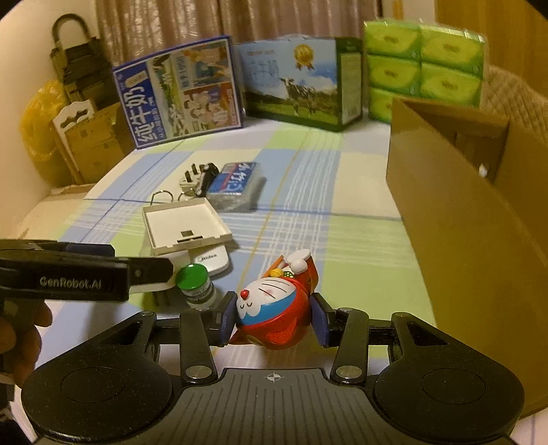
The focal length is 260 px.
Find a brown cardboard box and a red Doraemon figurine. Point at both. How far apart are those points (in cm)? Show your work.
Brown cardboard box: at (478, 233), depth ≈ 12.0 cm
Red Doraemon figurine: at (273, 306), depth ≈ 11.7 cm
Offset in the image plane ≈ 13.1 cm
Depth offset = 12.0 - 11.7 = 0.3 cm
Straight-line distance = √(offset in the image plane² + depth offset²) = √(13.1² + 0.3²) = 13.1 cm
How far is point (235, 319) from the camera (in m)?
0.118
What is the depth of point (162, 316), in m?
0.222
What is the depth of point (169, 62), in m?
0.420
